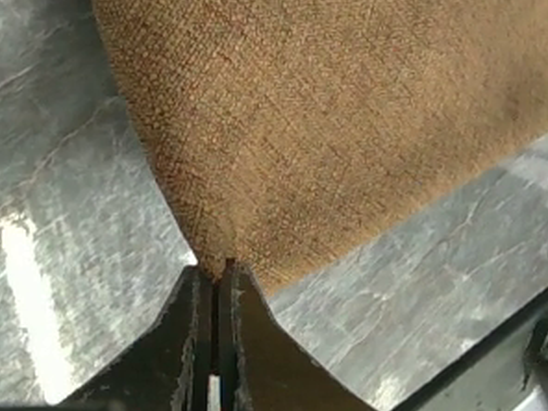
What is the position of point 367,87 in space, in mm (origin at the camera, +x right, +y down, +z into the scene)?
(25, -32, 195)

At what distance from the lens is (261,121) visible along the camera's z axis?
0.170 meters

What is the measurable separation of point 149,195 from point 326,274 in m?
0.099

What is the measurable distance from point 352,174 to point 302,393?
0.389ft

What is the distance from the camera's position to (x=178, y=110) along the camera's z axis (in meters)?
0.151

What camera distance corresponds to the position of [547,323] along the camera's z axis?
1.556ft

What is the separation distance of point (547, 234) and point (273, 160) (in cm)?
27.2

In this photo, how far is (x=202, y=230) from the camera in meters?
0.157

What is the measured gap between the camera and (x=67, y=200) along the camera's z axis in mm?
161

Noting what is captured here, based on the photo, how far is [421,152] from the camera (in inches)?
8.58

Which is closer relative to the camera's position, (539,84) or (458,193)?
(539,84)

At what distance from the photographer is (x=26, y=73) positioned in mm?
137

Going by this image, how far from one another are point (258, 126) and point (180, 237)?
4.3 cm

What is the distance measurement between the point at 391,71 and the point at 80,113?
0.296 feet

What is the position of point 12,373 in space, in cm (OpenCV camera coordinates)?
(-6.6, 4.2, 17.8)

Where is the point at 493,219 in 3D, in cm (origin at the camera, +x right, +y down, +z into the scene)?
(10.0, 0.6, 33.9)

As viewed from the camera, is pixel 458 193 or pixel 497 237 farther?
pixel 497 237

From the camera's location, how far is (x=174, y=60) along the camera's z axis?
5.84 inches

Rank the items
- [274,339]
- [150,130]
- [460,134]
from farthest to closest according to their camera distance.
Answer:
[460,134] > [150,130] > [274,339]

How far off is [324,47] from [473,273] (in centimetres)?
20.9

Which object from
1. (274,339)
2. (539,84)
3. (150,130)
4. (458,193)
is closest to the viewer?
(274,339)

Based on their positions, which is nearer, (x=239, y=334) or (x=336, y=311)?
(x=239, y=334)

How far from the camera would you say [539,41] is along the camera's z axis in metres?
0.252
